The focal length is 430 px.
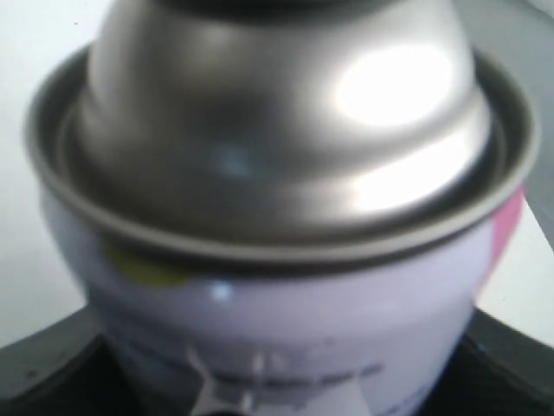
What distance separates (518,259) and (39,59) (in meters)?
0.334

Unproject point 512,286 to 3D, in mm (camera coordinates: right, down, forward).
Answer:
(95, 39, 173)

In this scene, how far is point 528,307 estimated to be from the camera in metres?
0.166

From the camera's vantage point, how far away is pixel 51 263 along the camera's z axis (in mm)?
194

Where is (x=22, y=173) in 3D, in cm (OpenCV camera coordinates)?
(-14.0, -0.9, 23.9)

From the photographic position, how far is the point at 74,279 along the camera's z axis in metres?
0.186

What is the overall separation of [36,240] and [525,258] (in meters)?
0.219

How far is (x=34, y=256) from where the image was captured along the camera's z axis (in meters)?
0.198

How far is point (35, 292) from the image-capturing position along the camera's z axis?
0.184 m

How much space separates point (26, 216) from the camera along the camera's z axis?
0.707ft

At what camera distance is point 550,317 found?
16.3 centimetres

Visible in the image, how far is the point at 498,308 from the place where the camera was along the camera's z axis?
0.547ft

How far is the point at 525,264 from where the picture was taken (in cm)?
17.9

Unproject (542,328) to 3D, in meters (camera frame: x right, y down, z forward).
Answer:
(0.099, 0.051, 0.160)
